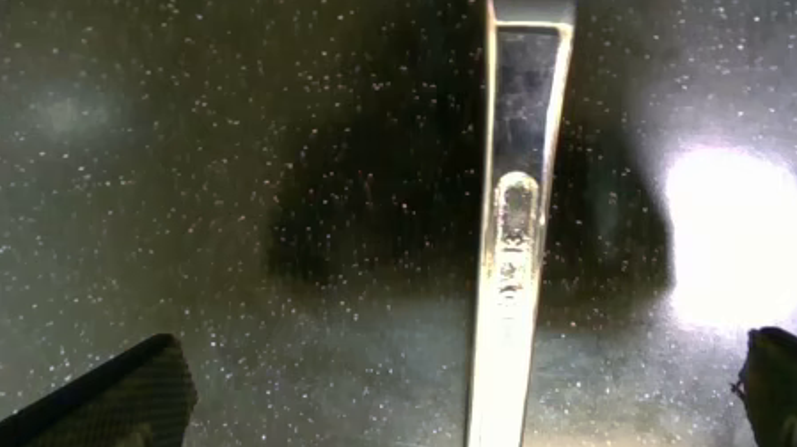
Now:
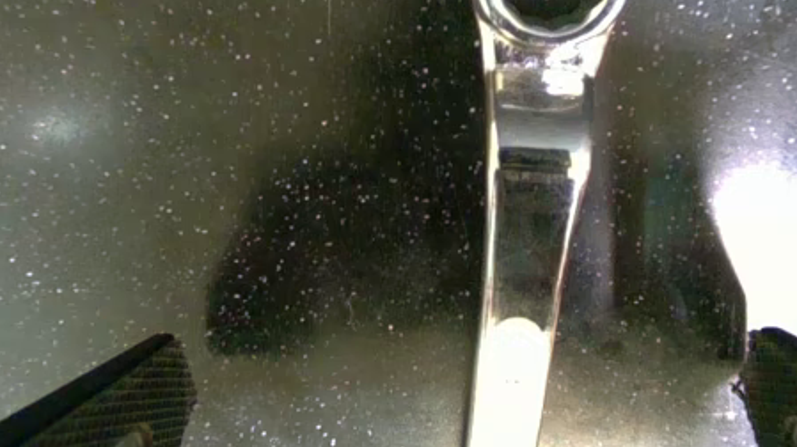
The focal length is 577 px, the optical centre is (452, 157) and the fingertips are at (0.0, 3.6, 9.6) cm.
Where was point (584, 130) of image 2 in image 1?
[569, 3]
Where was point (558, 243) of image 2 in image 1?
[548, 101]
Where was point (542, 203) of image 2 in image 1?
[534, 61]
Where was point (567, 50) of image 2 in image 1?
out of view
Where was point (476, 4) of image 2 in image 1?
out of view
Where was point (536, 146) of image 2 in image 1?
[527, 21]
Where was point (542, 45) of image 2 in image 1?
out of view
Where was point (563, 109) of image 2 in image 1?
out of view
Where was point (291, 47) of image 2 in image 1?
out of view
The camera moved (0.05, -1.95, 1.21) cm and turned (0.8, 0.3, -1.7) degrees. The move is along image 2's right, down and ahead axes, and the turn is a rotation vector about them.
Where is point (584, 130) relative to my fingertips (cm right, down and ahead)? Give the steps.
In image 1: (569, 3)
Lens distortion: small
Corrected for the turn = (569, 3) rotated by (-0.8, -0.3, 1.7) degrees = (570, 15)
Disparity in y = 15 - 130 = -115 px
Pixels from centre = 15 - 157 = -142 px
Depth = (focal length * move down - pixels from centre * move ahead) / disparity = (577 * (-1.95) - (-142) * 1.21) / (-115) = (-1125.15 - (-171.82)) / (-115) = -953.33 / (-115) = 8.3 cm
Right of the camera = (x - centre x) * depth / focal length = (584 - 452) * 8.3 / 577 = 1.9 cm
Down from the camera = (y - centre y) * depth / focal length = (130 - 157) * 8.3 / 577 = -0.4 cm
Offset = (right, down, depth) - fingertips = (1.9, -0.4, 8.3) - (0.0, 3.6, 9.6) = (1.9, -4.0, -1.3) cm
Would closing now pinch that exact spot? no
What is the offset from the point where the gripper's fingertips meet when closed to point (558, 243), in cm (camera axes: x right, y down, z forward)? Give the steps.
In image 1: (548, 101)
Lens distortion: small
Corrected for the turn = (548, 101) rotated by (-0.8, -0.3, 1.7) degrees = (546, 112)
Disparity in y = 112 - 243 = -131 px
Pixels from centre = 112 - 157 = -45 px
Depth = (focal length * move down - pixels from centre * move ahead) / disparity = (577 * (-1.95) - (-45) * 1.21) / (-131) = (-1125.15 - (-54.45)) / (-131) = -1070.7 / (-131) = 8.2 cm
Right of the camera = (x - centre x) * depth / focal length = (558 - 452) * 8.2 / 577 = 1.5 cm
Down from the camera = (y - centre y) * depth / focal length = (243 - 157) * 8.2 / 577 = 1.2 cm
Offset = (right, down, depth) - fingertips = (1.5, 1.2, 8.2) - (0.0, 3.6, 9.6) = (1.5, -2.4, -1.4) cm
Would closing now pinch that exact spot? no
